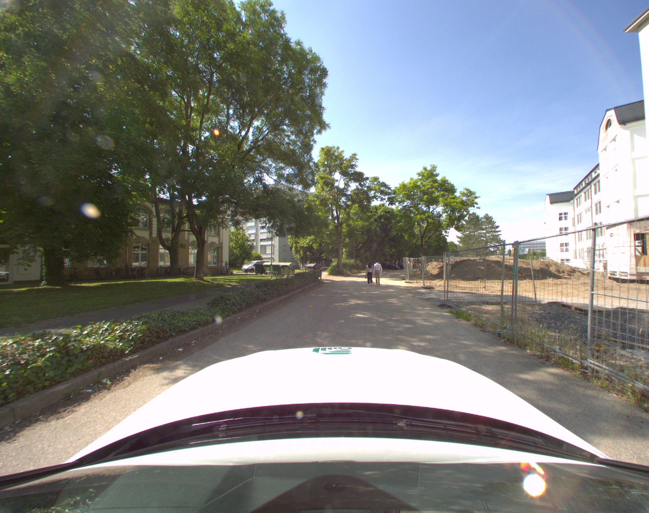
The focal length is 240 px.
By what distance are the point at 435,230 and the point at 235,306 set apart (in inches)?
923

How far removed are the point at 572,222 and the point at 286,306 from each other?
84000 mm

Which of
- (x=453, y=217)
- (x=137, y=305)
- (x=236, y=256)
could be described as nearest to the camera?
(x=137, y=305)

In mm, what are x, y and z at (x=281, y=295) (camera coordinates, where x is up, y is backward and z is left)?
(-1633, -9835, 1911)

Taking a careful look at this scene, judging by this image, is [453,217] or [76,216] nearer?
[76,216]

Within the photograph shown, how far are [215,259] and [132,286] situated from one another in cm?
1713

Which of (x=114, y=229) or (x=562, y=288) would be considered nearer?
(x=114, y=229)

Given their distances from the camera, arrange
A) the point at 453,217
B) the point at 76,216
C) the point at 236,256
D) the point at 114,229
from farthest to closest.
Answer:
the point at 236,256
the point at 453,217
the point at 114,229
the point at 76,216

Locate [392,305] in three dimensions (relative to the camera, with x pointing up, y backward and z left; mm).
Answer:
(-1831, -8850, -2317)

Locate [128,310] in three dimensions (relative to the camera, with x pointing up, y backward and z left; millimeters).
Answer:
(-1558, -6919, 5716)

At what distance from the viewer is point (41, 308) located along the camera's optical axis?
22.8ft

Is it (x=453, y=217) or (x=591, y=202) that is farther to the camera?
(x=591, y=202)

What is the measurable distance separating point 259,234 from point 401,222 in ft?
135

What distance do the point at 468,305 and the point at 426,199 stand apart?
21.1 metres

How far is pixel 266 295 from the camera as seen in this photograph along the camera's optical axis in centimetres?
870

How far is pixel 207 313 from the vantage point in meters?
5.64

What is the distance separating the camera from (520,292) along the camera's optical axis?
12681mm

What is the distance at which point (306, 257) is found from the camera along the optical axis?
1684 inches

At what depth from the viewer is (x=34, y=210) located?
9.35 meters

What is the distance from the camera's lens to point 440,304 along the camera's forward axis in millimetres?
8835

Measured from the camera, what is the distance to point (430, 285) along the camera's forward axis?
15.3 m

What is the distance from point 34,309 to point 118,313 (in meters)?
2.71

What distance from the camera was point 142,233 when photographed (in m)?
23.0
